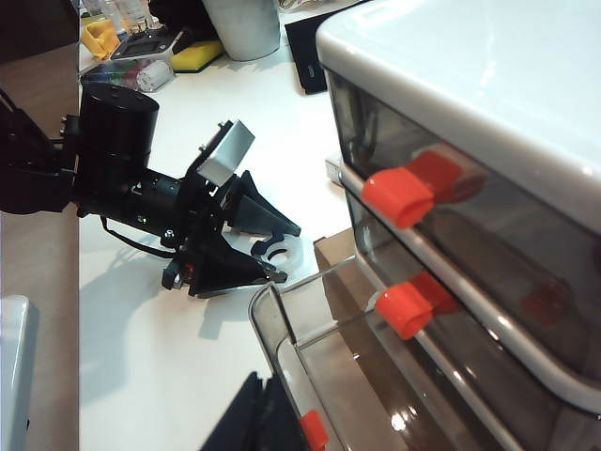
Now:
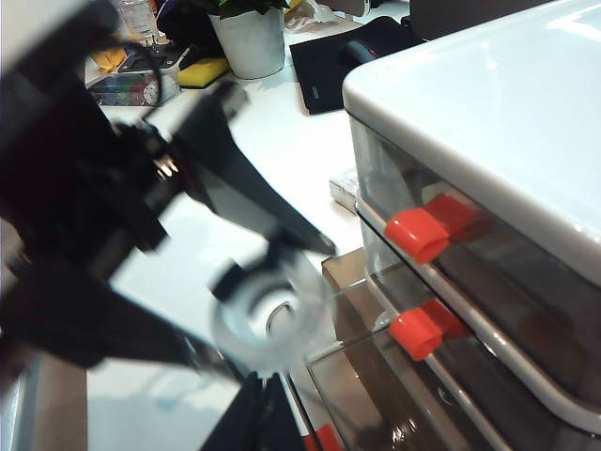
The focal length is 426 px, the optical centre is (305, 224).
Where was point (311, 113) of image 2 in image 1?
[307, 92]
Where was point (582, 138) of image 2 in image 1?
[583, 70]
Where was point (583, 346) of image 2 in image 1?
[587, 313]
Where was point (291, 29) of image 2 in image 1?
[287, 9]
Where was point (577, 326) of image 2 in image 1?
[579, 290]
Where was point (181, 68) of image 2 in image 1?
[175, 52]
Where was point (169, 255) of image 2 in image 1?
hidden
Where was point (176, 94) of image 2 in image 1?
[170, 79]
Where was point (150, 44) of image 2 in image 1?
[143, 29]
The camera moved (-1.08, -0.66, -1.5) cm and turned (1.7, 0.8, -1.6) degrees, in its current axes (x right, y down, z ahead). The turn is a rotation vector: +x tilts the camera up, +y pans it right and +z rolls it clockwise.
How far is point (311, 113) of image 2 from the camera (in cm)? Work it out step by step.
Match in image 1: (307, 92)
Lens distortion: small
Corrected for the turn = (307, 92) rotated by (-1.7, -0.8, 1.6) degrees = (305, 106)
Disparity in y = 106 - 113 = -7 px, too small to triangulate
Depth by eye ≈ 72.9 cm
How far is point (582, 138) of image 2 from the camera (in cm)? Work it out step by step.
Match in image 1: (583, 70)
Lens distortion: small
Corrected for the turn = (583, 70) rotated by (-1.7, -0.8, 1.6) degrees = (576, 93)
Disparity in y = 93 - 138 = -45 px
Pixels from centre = 93 - 224 = -131 px
Depth = (focal length × move down - pixels from centre × move ahead) / disparity = (426 × (-0.66) - (-131) × (-1.5)) / (-45) = (-281.16 - 196.5) / (-45) = -477.66 / (-45) = 10.6 cm
